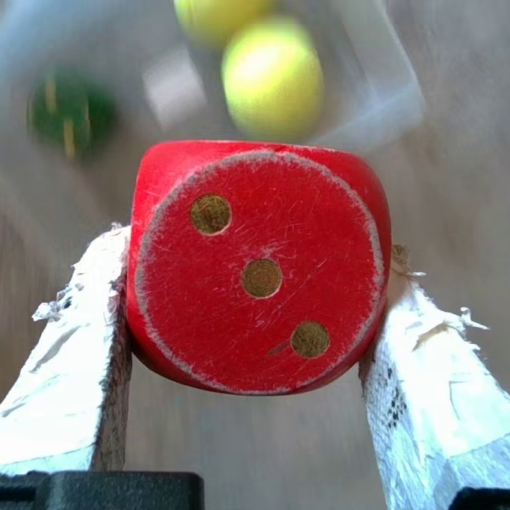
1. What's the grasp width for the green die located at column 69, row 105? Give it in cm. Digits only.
6.6
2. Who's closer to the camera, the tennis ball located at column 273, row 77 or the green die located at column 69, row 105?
tennis ball
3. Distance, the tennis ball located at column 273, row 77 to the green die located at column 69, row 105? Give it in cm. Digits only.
16.3
